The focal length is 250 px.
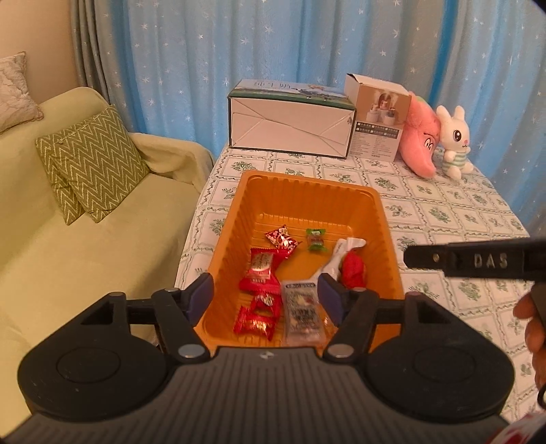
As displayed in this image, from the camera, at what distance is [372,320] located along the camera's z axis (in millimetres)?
74

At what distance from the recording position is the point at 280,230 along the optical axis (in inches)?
14.35

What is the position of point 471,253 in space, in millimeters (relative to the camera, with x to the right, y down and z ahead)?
(121, 22, 114)

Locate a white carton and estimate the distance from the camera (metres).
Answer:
[290,128], 0.527 metres

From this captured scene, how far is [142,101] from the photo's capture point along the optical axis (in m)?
1.010

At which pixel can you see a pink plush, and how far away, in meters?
[420, 140], 0.527 meters

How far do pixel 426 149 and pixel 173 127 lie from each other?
1.028m

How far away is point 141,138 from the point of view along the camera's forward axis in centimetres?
100.2

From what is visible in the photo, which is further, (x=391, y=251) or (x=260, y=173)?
(x=260, y=173)

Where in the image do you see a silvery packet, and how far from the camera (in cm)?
(302, 313), 26.7 cm

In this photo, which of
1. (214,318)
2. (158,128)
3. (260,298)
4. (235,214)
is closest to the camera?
(214,318)

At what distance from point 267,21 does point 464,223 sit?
0.805m

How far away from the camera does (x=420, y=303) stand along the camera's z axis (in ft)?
0.255

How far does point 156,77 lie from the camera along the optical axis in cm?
92.5

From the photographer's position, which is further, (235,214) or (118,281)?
(118,281)

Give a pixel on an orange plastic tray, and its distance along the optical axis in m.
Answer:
(307, 194), 0.388 m

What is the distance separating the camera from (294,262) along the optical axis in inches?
13.69

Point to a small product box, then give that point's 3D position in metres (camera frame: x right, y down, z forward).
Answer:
[379,116], at (0.254, -0.225, 0.505)

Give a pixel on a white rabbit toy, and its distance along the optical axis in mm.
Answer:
(454, 140), 486 mm

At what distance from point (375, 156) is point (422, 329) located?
58.3 centimetres

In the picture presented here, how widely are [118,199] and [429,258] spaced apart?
3.398 feet

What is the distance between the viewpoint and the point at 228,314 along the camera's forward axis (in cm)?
26.7

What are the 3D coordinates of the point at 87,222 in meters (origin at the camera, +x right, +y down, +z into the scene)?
(-0.694, 0.023, 0.813)
